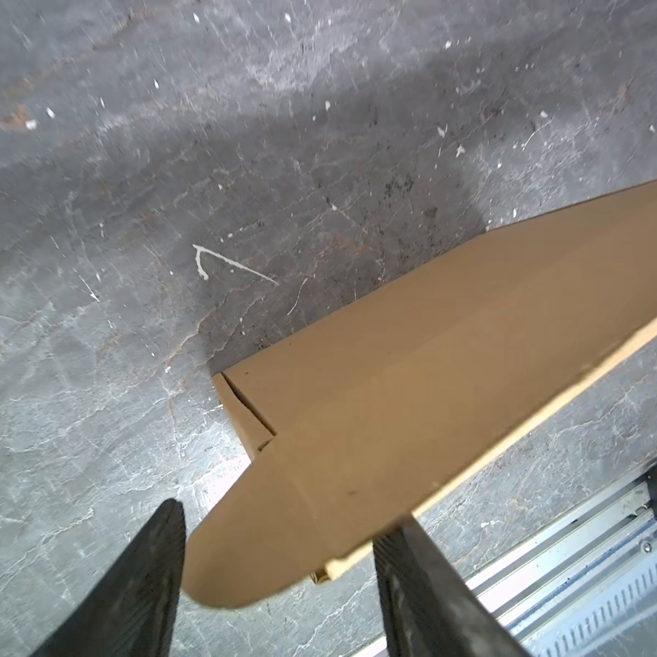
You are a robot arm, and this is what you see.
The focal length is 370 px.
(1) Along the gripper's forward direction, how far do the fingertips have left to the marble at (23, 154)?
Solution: 20.0 centimetres
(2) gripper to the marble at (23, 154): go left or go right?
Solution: left
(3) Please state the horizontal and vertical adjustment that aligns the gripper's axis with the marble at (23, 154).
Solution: left by 16.5 centimetres, then up by 6.6 centimetres
